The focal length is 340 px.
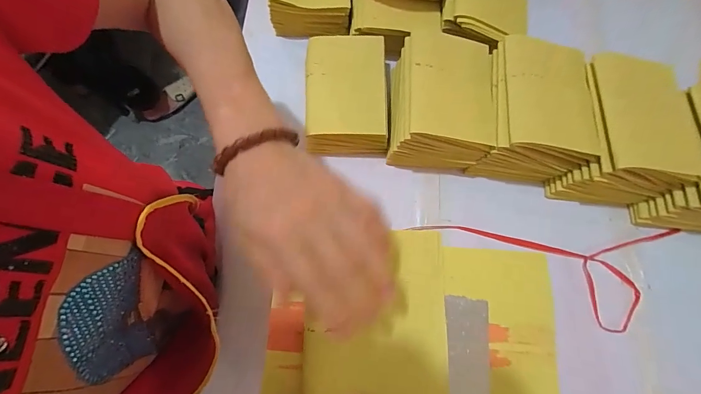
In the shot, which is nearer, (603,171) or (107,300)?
(107,300)

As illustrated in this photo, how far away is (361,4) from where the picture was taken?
0.54 metres

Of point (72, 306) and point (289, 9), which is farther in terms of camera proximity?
point (289, 9)

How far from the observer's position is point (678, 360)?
49.1 centimetres

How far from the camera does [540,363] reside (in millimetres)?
268

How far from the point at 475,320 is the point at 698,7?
2.673 ft

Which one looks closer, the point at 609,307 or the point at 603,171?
the point at 603,171

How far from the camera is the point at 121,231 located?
0.22 m

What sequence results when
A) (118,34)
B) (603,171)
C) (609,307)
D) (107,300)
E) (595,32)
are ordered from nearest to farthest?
1. (107,300)
2. (603,171)
3. (609,307)
4. (595,32)
5. (118,34)

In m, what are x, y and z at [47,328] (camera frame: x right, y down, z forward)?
(-0.162, 0.070, 0.183)

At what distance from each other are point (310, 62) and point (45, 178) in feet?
1.23

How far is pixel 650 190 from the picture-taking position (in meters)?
0.45

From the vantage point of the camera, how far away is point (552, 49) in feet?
1.45

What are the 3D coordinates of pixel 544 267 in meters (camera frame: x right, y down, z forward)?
(0.159, 0.058, 0.280)

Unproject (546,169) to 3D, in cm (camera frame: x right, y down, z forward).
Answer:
(26.2, -3.7, 45.9)

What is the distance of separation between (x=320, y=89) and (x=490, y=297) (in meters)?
0.36

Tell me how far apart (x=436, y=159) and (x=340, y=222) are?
305 mm

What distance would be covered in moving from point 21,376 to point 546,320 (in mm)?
336

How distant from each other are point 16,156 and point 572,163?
525 mm

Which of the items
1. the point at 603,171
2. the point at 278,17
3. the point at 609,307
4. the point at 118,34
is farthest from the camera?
the point at 118,34

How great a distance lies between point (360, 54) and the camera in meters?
0.49

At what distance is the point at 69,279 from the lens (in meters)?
0.19

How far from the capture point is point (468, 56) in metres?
0.47
